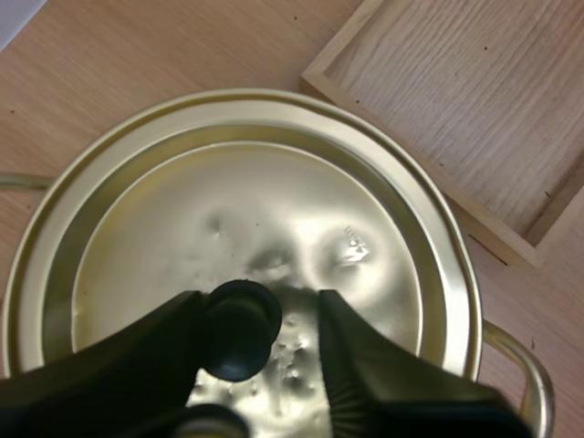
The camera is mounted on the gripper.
Input: how far between the black knob located at (239,315) and the lid located at (275,202)
Give it in centimeters. Return JSON.
Output: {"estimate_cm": 4.3}
Input: Quick one: depth of the black knob located at (239,315) (centimeters)? Return JSON.
Output: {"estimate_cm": 11.4}
Input: So how far away from us is the lid located at (275,202) in this picture (centimeters)? Return JSON.
Output: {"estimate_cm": 13.4}
Input: Pixel (435,98) and pixel (407,234): which one is nearer to the camera? Return JSON.
Output: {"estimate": "pixel (407,234)"}
Input: Estimate how far pixel (391,239) lies from pixel (162,80) in the physical scene. Give it in centimeters. Return JSON.
Output: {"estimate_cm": 16.0}
Input: Pixel (501,162) is it farther from camera than pixel (391,239)? Return JSON.
Output: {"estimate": true}
